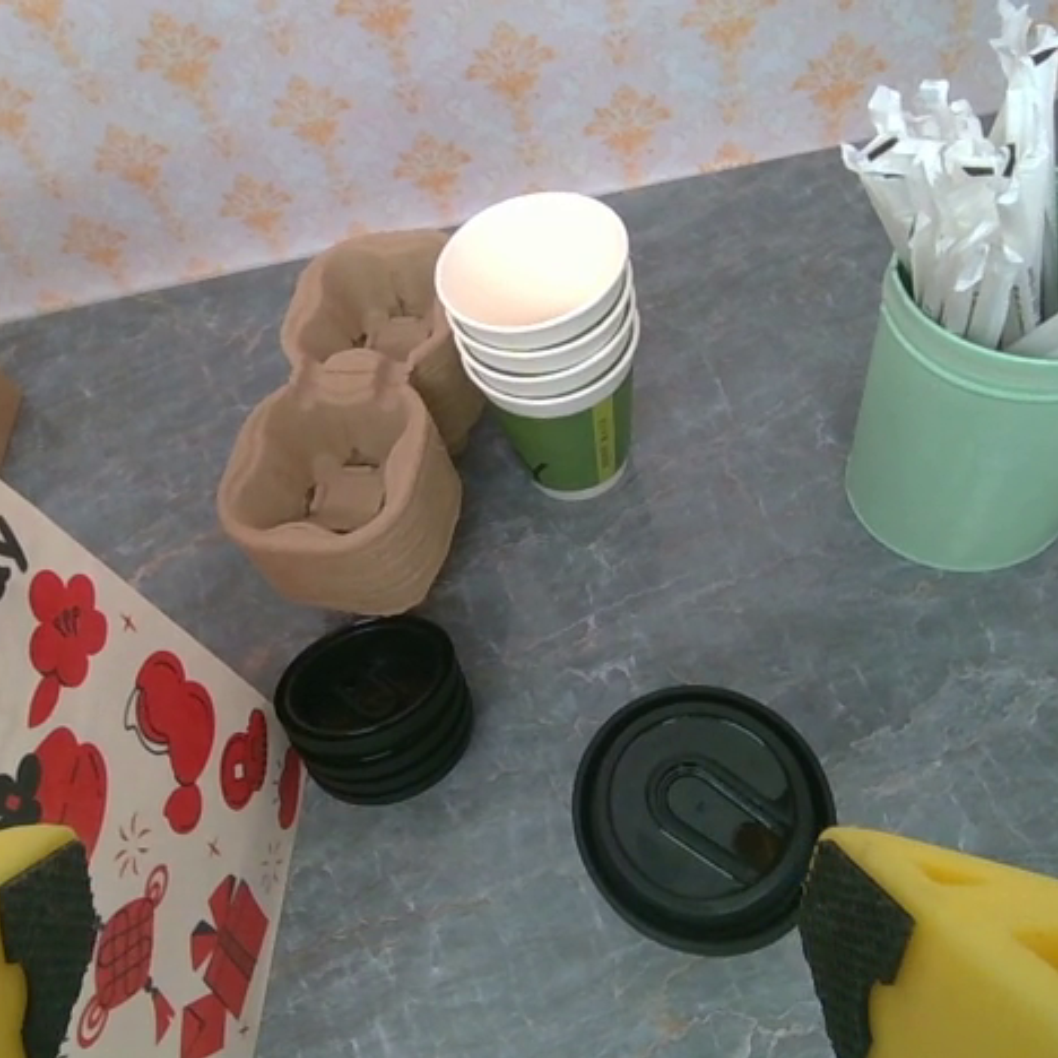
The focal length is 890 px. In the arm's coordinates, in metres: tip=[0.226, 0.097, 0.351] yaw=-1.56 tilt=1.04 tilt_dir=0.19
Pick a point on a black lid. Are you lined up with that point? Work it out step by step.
Black lid: at (701, 796)
Going straight down, the gripper lands at: (670, 1030)
Error right in the picture: about 0.027 m
Error up in the picture: about 0.065 m
Picture right, in the arm's axes = (cos(yaw), sin(yaw)) = (cos(-1.56), sin(-1.56)) = (0.011, -1.000)
Picture up, in the arm's axes = (-sin(yaw), cos(yaw)) = (1.000, 0.011)
Move = error right * picture right + error up * picture up = 0.027 * (0.011, -1.000) + 0.065 * (1.000, 0.011) = (0.065, -0.026) m
New position = tip + move = (0.226, 0.097) + (0.065, -0.026) = (0.291, 0.071) m
Length of the move = sqrt(0.065^2 + (-0.026)^2) = 0.070 m
Lined up (within 0.02 m)? 0.070 >= 0.02, so no
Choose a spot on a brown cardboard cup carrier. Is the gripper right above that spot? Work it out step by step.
Brown cardboard cup carrier: at (340, 480)
Going straight down, the gripper lands at: (670, 1030)
Error right in the picture: about -0.137 m
Error up in the picture: about 0.260 m
Picture right, in the arm's axes = (cos(yaw), sin(yaw)) = (cos(-1.56), sin(-1.56)) = (0.011, -1.000)
Picture up, in the arm's axes = (-sin(yaw), cos(yaw)) = (1.000, 0.011)
Move = error right * picture right + error up * picture up = -0.137 * (0.011, -1.000) + 0.260 * (1.000, 0.011) = (0.258, 0.140) m
New position = tip + move = (0.226, 0.097) + (0.258, 0.140) = (0.484, 0.237) m
Length of the move = sqrt(0.258^2 + 0.140^2) = 0.294 m
Lined up (within 0.02 m)? 0.294 >= 0.02, so no
